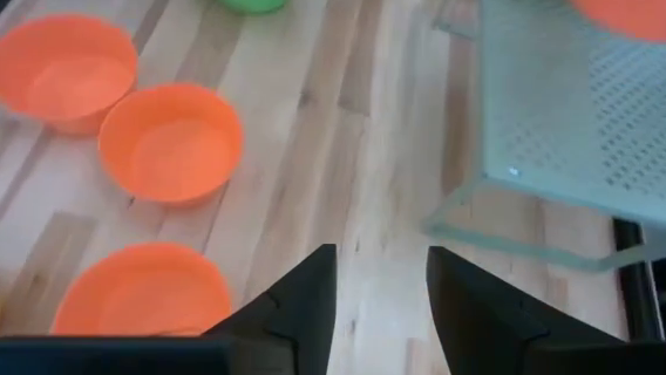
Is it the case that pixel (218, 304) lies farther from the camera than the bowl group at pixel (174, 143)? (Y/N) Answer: N
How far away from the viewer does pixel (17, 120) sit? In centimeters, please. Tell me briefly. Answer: The camera is separated from pixel (17, 120) by 36.5 cm.
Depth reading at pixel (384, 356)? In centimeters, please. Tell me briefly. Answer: Looking through the camera, pixel (384, 356) is about 33.7 cm away.
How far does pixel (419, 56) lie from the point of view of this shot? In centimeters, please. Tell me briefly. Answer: The distance from the camera to pixel (419, 56) is 50.1 cm.
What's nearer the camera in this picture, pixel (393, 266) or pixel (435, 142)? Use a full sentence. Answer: Comparing how far pixel (393, 266) and pixel (435, 142) are from the camera, the nearer is pixel (393, 266).
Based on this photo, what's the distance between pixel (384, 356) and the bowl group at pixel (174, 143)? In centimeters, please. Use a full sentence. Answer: The vector from pixel (384, 356) to the bowl group at pixel (174, 143) has a length of 28.5 cm.
